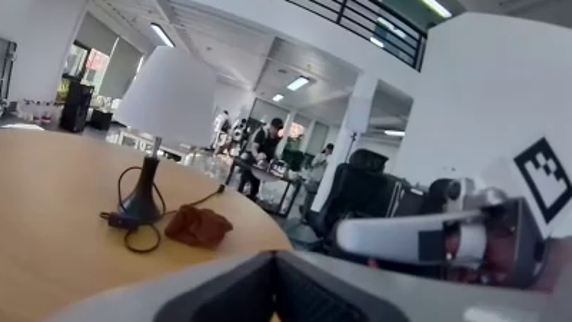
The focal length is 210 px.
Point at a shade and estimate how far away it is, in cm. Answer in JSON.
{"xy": [168, 103], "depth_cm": 35.1}
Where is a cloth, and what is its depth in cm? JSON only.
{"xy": [200, 229], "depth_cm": 39.7}
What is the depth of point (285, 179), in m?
2.87
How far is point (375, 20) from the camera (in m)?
2.73
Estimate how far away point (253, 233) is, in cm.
53.6
